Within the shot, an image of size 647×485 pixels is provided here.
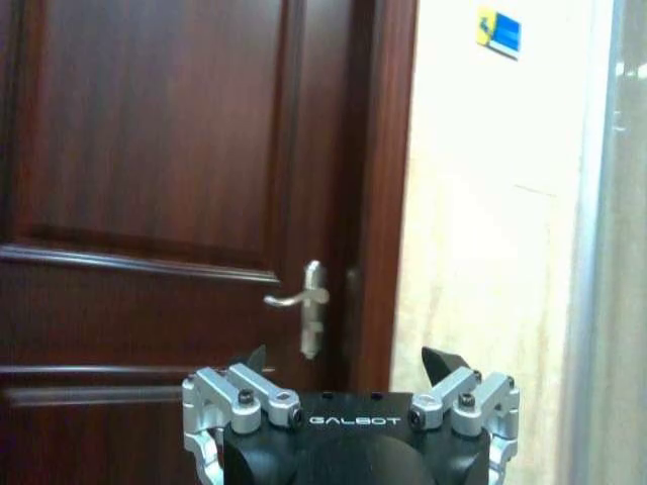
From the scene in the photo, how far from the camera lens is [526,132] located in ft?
2.273

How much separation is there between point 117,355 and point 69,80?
34.4 cm

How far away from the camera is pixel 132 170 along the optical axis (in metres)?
0.561

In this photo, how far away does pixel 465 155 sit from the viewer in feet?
2.126

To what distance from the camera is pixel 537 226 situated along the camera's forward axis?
701mm

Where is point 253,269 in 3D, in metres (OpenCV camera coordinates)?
(-0.131, 0.031, 0.619)

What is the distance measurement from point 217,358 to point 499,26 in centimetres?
74.7

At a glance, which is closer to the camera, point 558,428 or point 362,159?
point 362,159

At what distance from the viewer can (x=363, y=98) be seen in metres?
0.621

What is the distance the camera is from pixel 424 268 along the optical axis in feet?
2.039

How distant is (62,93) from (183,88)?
18.0 cm

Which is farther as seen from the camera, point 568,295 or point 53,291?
point 568,295

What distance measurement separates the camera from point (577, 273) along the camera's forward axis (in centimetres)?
72.6

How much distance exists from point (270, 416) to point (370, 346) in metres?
0.446

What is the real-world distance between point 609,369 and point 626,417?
0.071m

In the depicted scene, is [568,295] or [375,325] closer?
[375,325]

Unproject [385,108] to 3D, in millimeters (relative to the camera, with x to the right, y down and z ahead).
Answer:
(110, -182, 578)

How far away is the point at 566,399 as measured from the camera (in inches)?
28.41

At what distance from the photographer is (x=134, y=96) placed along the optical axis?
0.560 m

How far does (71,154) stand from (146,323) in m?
0.237

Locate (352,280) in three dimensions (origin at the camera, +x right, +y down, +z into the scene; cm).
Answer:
(5.2, 4.5, 59.0)
